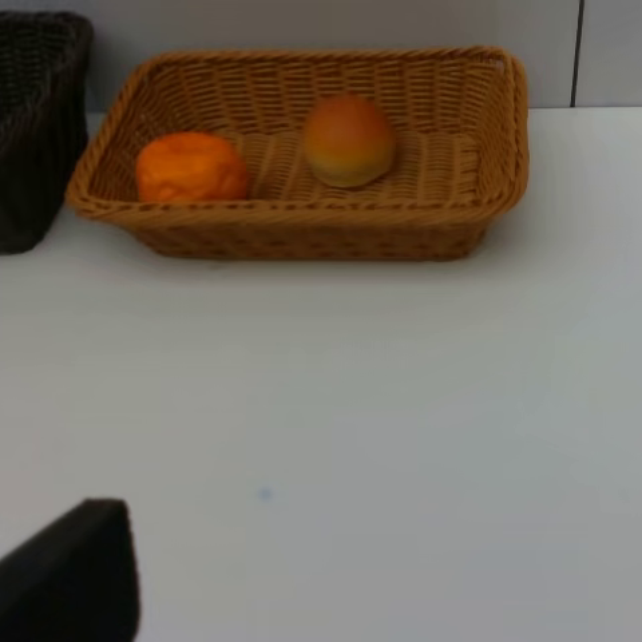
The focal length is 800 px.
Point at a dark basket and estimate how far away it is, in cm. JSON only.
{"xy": [38, 50], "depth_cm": 61.6}
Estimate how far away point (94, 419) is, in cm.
47.1
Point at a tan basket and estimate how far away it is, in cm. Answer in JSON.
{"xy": [454, 103], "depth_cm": 61.9}
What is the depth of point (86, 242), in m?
0.58
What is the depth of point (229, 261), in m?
0.56
